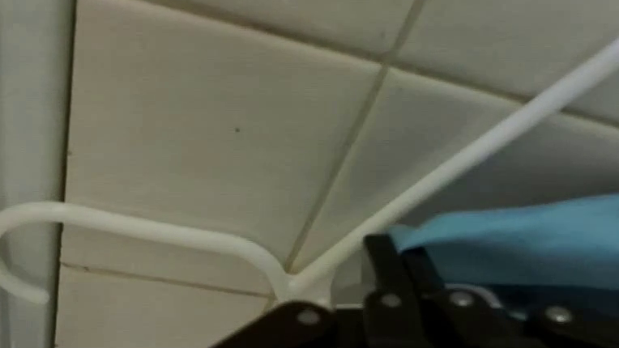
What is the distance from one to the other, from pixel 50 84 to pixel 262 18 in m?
0.062

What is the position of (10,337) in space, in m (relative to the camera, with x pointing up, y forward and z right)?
(-0.071, 0.251, -0.130)

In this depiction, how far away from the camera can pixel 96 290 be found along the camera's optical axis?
0.745ft

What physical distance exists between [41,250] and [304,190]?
100 millimetres

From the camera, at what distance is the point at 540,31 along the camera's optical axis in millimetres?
157

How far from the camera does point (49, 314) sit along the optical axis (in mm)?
241

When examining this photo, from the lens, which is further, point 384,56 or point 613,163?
point 613,163

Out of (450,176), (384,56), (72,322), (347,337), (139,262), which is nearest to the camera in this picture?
(347,337)

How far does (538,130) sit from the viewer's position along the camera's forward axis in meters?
0.180

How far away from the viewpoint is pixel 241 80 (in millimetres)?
162

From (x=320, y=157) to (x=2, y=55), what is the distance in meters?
0.093

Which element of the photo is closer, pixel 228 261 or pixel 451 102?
pixel 451 102

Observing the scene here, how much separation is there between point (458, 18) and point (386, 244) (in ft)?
0.199

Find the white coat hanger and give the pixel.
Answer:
(495, 142)

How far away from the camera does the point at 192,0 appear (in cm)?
14.6

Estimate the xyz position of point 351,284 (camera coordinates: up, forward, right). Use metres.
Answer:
(-0.043, 0.227, 0.016)

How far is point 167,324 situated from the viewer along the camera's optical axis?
0.809ft

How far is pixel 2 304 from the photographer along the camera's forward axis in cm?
23.4
